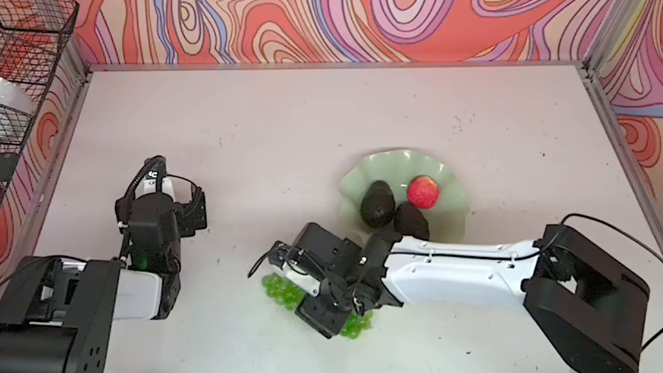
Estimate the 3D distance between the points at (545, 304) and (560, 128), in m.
0.759
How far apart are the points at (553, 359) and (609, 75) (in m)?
0.702
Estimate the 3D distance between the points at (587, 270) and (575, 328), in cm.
8.6
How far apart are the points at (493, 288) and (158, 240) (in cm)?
43.5
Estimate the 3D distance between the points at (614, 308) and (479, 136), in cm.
64.2
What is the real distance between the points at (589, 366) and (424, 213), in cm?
48.6
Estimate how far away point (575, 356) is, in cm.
49.0
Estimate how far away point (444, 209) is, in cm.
98.7
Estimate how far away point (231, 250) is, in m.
0.945
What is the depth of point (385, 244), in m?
0.648
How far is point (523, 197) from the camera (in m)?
1.023
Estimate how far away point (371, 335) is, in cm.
85.9
